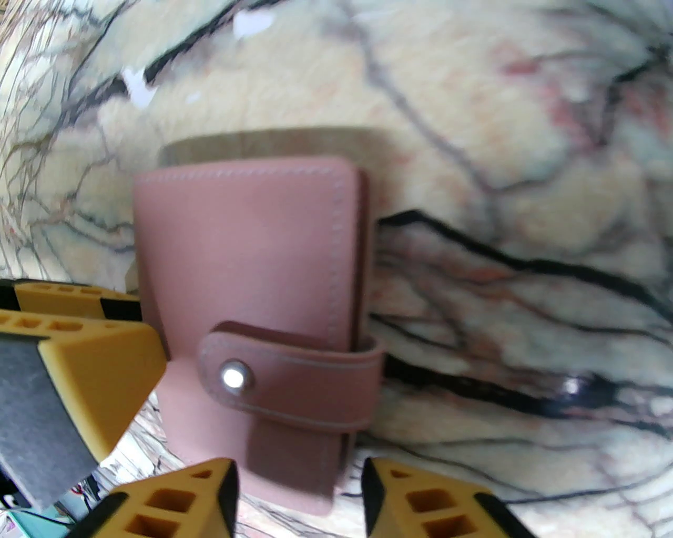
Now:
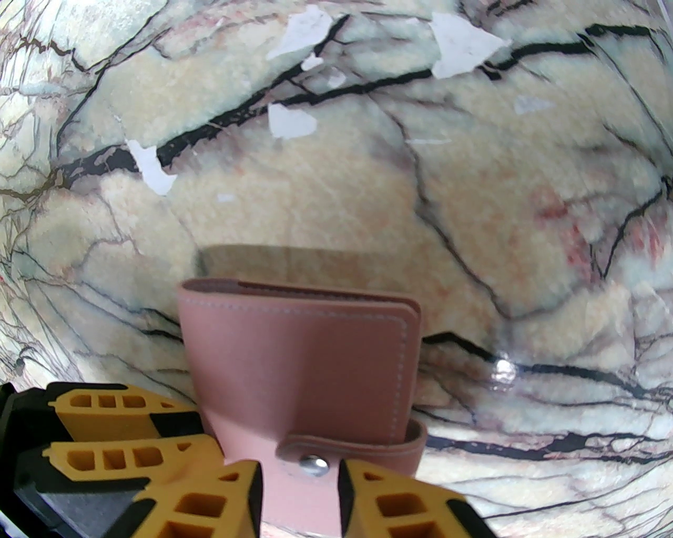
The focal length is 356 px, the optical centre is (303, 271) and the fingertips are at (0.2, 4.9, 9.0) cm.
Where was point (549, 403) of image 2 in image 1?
[563, 323]
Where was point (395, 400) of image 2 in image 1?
[332, 283]
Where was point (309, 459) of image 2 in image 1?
[230, 365]
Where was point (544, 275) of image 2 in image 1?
[525, 136]
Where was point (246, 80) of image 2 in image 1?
[218, 1]
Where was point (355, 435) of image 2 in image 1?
[286, 334]
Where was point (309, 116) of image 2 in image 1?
[268, 13]
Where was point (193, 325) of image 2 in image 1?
[143, 209]
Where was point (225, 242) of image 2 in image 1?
[189, 139]
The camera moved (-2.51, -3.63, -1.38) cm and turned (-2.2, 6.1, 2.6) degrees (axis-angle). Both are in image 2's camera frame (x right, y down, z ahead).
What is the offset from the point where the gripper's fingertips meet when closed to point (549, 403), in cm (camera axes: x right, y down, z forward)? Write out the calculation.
Match in image 1: (563, 323)
Lens distortion: too large to triangulate
Depth by eye ~ 8.7 cm
Right of the camera ~ 8.1 cm
Down from the camera ~ 4.3 cm
Offset = (right, down, depth) - fingertips = (8.1, 4.3, 8.7) - (0.2, 4.9, 9.0) = (7.9, -0.6, -0.3) cm
Between the fingers? no
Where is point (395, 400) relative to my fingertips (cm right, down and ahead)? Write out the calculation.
Match in image 1: (332, 283)
Lens distortion: too large to triangulate
Depth by eye ~ 8.8 cm
Right of the camera ~ 2.5 cm
Down from the camera ~ 3.4 cm
Offset = (right, down, depth) - fingertips = (2.5, 3.4, 8.8) - (0.2, 4.9, 9.0) = (2.3, -1.5, -0.2) cm
Between the fingers? maybe
